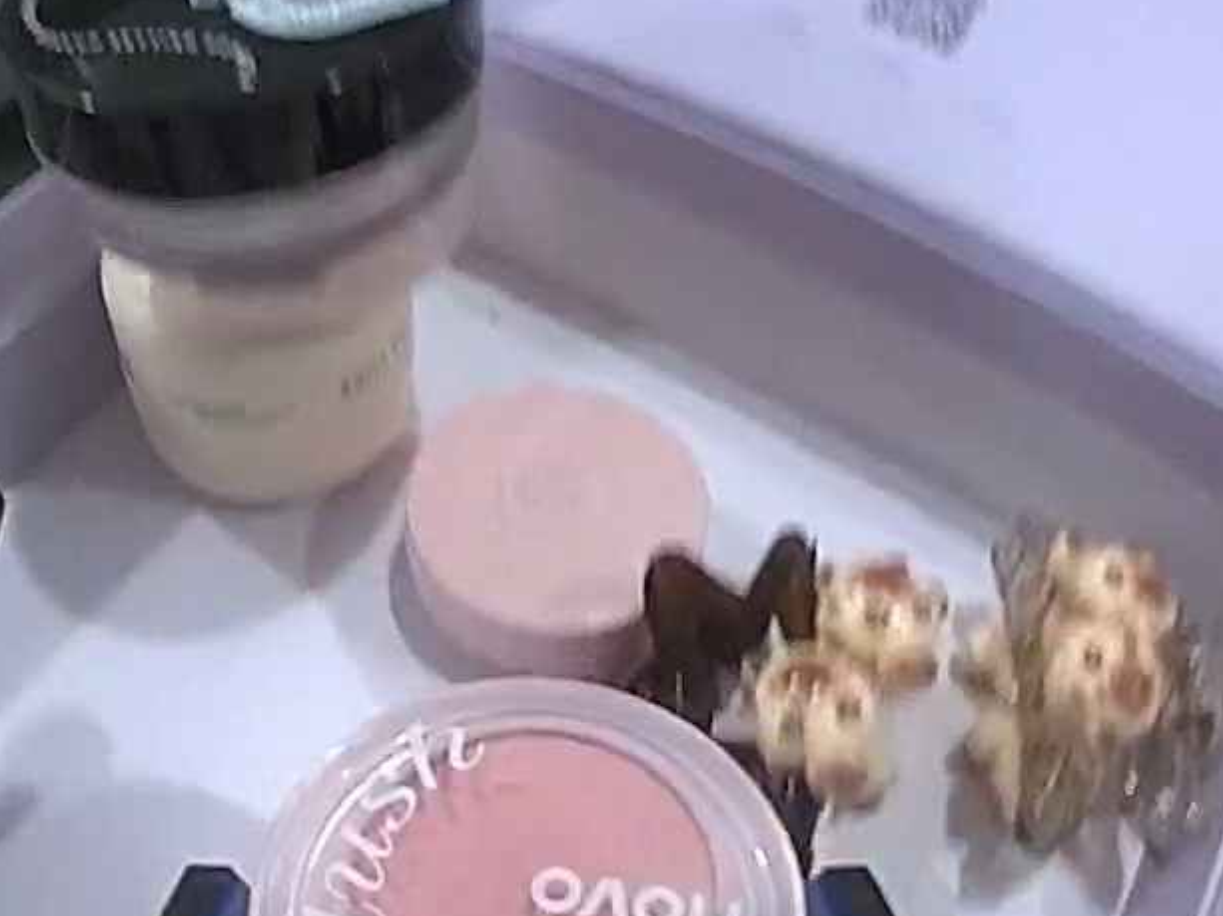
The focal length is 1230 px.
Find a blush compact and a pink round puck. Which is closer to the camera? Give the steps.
Blush compact: at (527, 905), depth ~ 11.8 cm
Pink round puck: at (537, 517), depth ~ 19.6 cm
Depths: 11.8 < 19.6
Closer: blush compact
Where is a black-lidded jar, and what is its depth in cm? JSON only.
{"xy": [250, 40], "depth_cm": 13.6}
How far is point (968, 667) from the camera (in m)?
0.201
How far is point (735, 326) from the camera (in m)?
0.228
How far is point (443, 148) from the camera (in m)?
0.157
